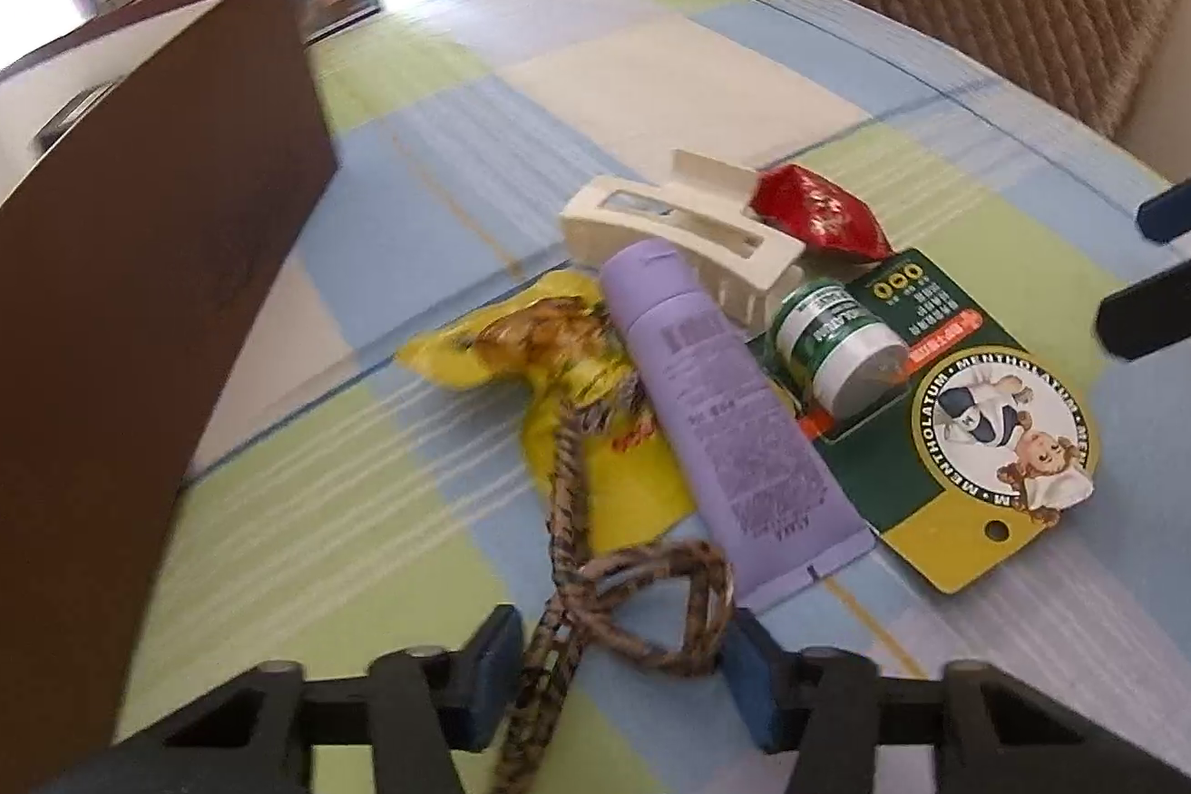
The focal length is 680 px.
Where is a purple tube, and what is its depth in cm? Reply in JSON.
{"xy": [767, 496], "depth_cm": 17.9}
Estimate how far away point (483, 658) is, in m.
0.113
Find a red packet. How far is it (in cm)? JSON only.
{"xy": [793, 197], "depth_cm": 23.2}
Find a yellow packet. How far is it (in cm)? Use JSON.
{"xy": [551, 337], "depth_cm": 20.5}
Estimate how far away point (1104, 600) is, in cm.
16.9
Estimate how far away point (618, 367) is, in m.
0.199
